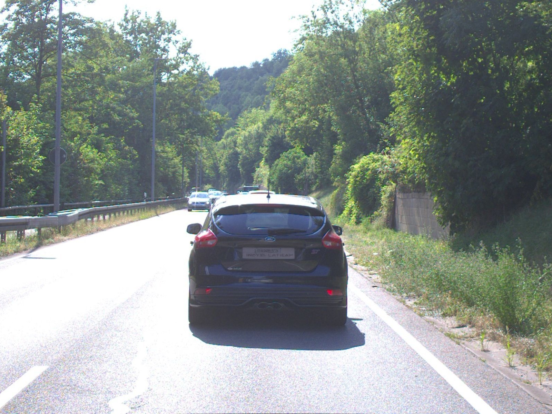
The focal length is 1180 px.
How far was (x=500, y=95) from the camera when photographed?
937 inches

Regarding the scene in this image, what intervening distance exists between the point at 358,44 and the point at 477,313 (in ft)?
168

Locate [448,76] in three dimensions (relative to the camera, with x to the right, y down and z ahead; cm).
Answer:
(367, -276, 2519)

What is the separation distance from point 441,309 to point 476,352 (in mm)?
4203

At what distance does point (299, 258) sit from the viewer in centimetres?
1249

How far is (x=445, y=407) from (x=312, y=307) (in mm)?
4016

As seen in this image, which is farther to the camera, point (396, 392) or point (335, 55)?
point (335, 55)

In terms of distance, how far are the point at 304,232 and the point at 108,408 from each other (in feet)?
15.6

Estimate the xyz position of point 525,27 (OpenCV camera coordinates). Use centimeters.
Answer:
(467, -334, 2211)

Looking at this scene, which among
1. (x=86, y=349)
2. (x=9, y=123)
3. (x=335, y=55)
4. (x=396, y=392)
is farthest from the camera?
(x=335, y=55)

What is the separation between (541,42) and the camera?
2205 centimetres

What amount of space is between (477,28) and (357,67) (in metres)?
43.5

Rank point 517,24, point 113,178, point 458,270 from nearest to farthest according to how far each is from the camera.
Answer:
point 458,270
point 517,24
point 113,178

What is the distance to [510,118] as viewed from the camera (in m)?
24.4

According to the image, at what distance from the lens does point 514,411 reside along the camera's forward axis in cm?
830

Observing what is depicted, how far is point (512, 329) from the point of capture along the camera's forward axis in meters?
12.5

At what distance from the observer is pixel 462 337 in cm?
1250

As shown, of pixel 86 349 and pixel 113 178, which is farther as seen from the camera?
pixel 113 178

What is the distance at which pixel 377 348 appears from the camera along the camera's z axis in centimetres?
1160

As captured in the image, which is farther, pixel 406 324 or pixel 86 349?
pixel 406 324

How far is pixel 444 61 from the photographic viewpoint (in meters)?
25.3

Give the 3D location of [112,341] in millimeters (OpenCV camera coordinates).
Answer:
(-1631, 1332, 11834)

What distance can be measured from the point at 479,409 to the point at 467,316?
19.0ft
